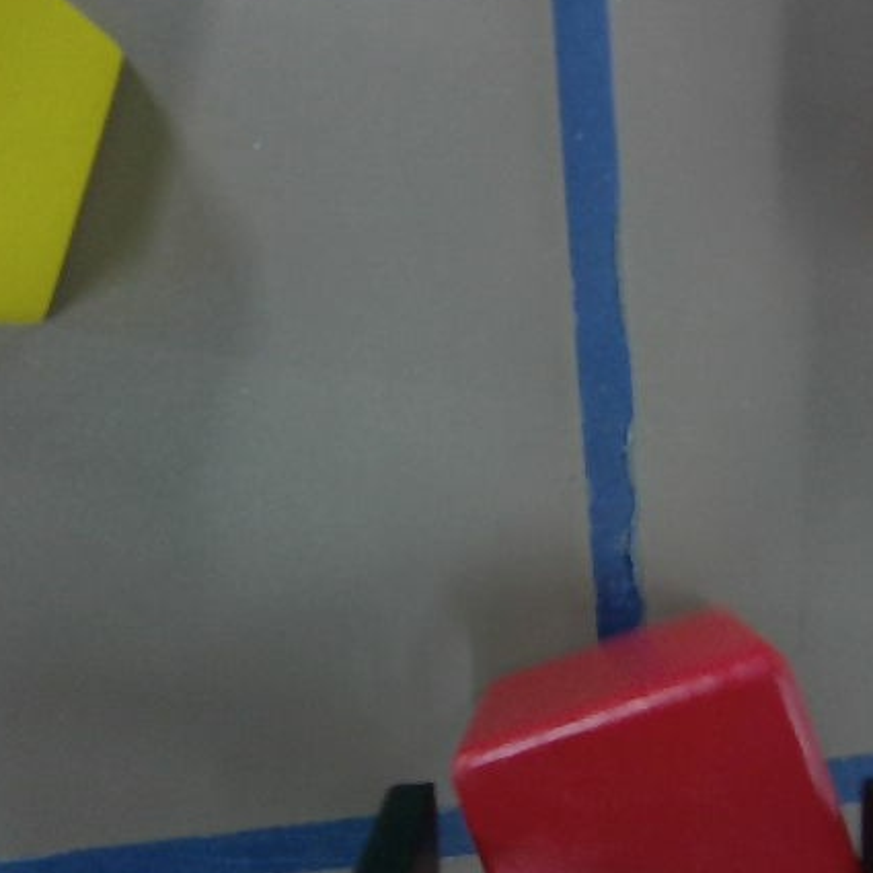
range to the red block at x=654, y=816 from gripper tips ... 3.0 centimeters
